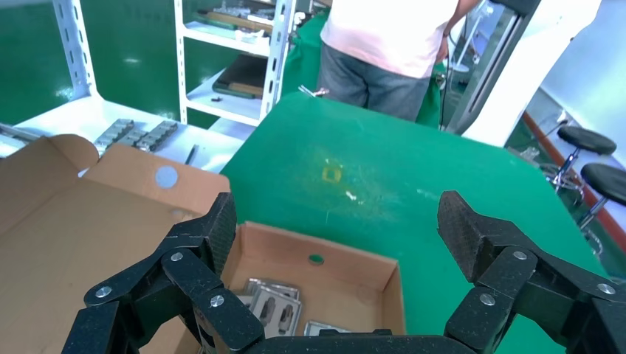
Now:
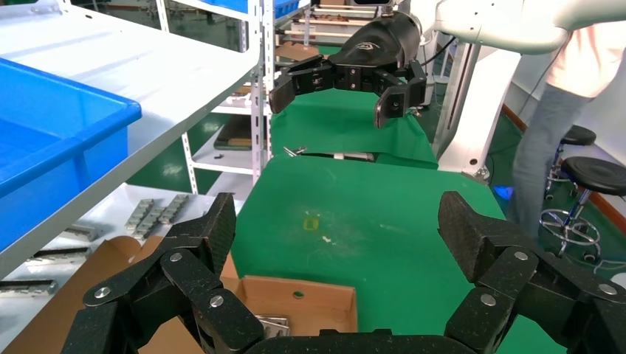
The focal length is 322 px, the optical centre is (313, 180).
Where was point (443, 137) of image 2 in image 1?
[461, 120]
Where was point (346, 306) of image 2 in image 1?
[379, 284]
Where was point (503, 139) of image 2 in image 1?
[513, 137]
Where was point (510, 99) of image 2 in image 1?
hidden
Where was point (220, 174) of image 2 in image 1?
[217, 119]
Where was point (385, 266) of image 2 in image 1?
[425, 240]
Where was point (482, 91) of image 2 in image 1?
[517, 75]
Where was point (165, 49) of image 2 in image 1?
out of view
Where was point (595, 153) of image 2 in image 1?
[609, 165]
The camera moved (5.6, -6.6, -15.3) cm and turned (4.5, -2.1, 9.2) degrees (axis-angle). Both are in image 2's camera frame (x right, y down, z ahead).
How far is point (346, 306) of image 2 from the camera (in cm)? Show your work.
Match in image 1: (379, 284)
Lens distortion: small
Without the rotation = (379, 284) rotated by (-4.5, 2.1, -9.2) degrees = (412, 300)
Disparity in x = 412 - 346 = 66 px
Pixels from centre = 412 - 313 = 99 px
Depth = (focal length * move right - pixels from centre * move ahead) / disparity = (322 * 5.6 - 99 * (-15.3)) / 66 = (1803.2 - (-1514.7)) / 66 = 3317.9 / 66 = 50.3 cm
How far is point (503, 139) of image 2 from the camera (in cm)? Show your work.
Match in image 1: (513, 137)
Lens distortion: small
Without the rotation = (513, 137) rotated by (-4.5, 2.1, -9.2) degrees = (520, 129)
Disparity in x = 520 - 503 = 17 px
Pixels from centre = 520 - 313 = 207 px
Depth = (focal length * move right - pixels from centre * move ahead) / disparity = (322 * 5.6 - 207 * (-15.3)) / 17 = (1803.2 - (-3167.1)) / 17 = 4970.3 / 17 = 292.4 cm
